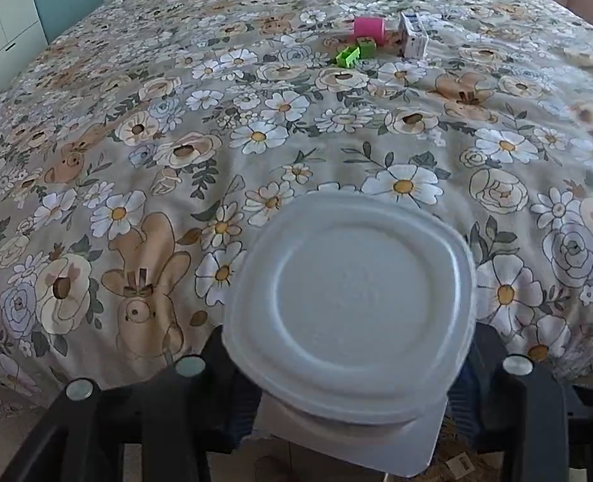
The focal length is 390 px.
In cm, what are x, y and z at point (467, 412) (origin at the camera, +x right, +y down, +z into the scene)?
(3.4, 3.7, 7.0)

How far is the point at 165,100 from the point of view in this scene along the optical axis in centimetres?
61.1

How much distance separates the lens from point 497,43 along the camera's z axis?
0.625m

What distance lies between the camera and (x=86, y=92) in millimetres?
734

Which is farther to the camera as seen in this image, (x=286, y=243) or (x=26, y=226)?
(x=26, y=226)

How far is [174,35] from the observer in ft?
2.897

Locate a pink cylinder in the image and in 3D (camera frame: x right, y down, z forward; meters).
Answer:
(368, 29), at (0.120, -0.375, 0.613)

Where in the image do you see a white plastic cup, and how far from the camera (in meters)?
[351,311], 0.067 meters

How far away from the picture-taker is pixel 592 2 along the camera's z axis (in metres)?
1.204

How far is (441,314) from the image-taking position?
0.064 meters

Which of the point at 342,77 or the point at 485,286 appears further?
the point at 342,77

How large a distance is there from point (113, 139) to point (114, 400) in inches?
22.41

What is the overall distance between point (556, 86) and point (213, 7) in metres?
0.975

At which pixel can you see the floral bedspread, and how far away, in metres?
(163, 130), 0.552 metres

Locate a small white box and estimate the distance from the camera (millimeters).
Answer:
(413,34), 579 millimeters

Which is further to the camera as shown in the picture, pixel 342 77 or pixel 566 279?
pixel 342 77

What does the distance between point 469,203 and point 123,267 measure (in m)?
0.362

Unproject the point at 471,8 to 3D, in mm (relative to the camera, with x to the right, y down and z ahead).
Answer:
(420, -574, 770)

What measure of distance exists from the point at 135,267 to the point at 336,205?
358 mm

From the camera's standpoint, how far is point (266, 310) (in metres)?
0.069

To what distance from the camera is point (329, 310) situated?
67 mm
